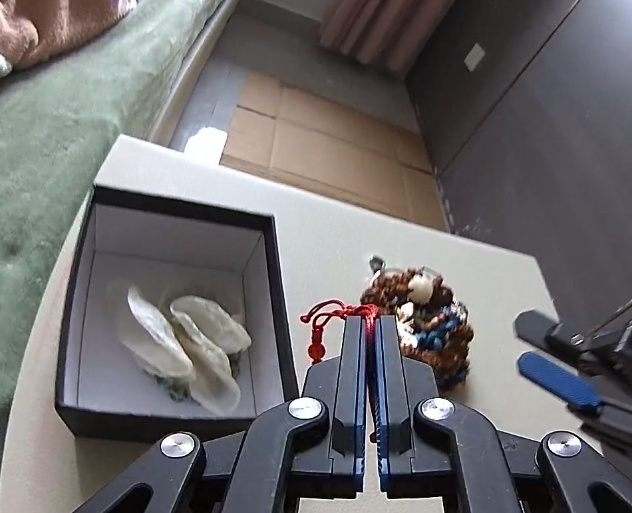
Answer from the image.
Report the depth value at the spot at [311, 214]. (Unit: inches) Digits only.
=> 13
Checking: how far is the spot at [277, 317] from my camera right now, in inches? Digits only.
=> 8
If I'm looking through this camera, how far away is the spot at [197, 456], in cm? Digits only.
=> 7
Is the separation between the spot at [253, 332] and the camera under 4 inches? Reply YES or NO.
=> NO
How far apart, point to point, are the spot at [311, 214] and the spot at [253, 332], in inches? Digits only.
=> 5
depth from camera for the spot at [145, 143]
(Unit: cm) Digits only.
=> 29
